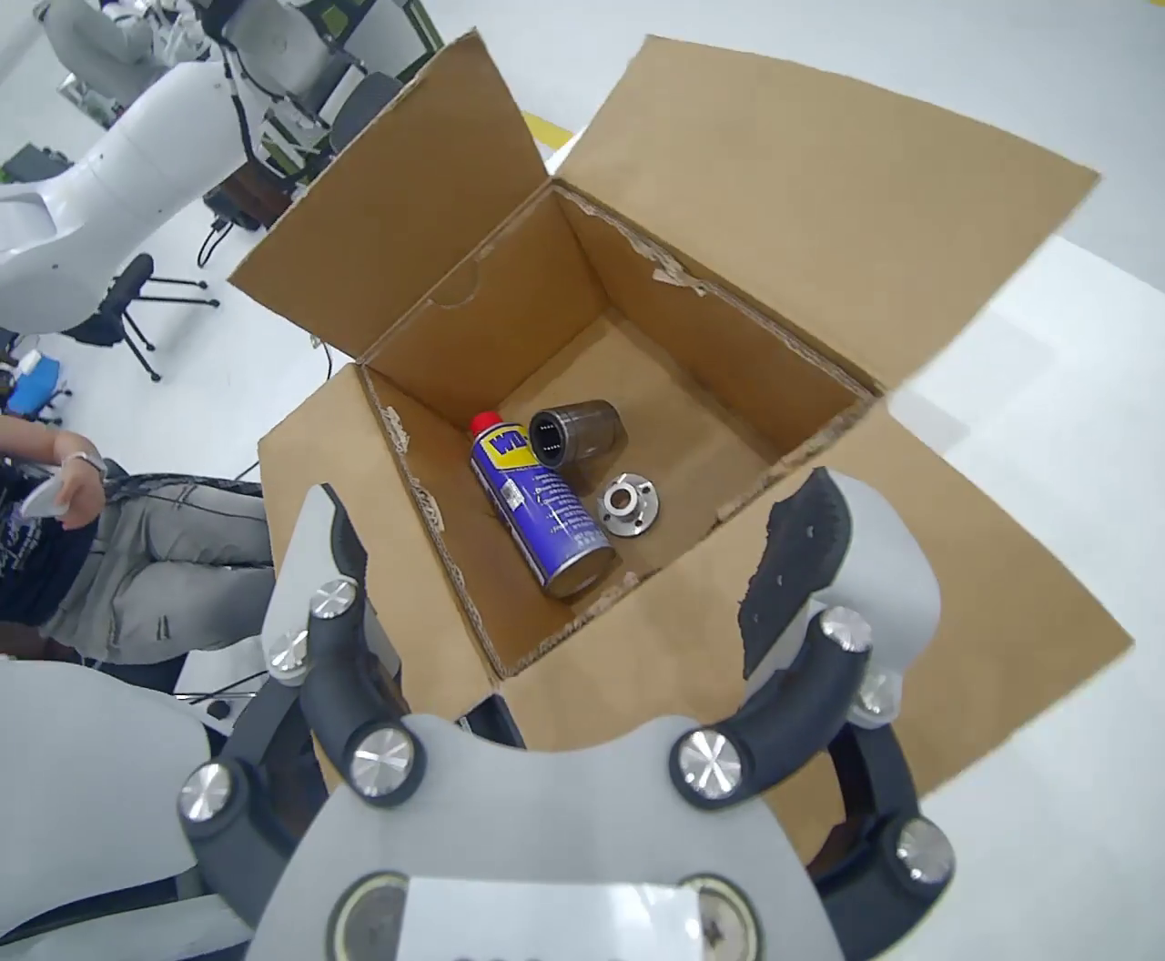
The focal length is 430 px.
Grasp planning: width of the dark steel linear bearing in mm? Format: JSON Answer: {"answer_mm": 48}
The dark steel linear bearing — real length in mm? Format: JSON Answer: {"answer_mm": 86}
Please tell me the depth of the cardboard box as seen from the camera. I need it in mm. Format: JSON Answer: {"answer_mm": 216}
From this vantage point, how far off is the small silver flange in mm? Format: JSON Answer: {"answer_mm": 380}
